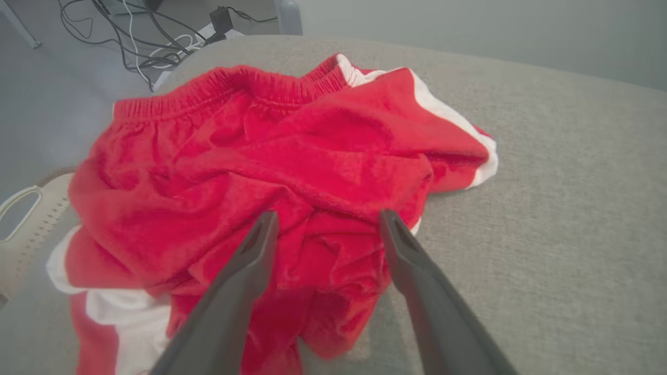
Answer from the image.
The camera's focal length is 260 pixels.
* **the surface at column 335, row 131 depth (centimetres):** 12.7
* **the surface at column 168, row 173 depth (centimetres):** 12.2
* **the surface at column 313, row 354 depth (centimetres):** 11.8
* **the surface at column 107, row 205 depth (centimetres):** 10.7
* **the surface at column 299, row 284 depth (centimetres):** 10.8
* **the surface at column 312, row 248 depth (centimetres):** 11.3
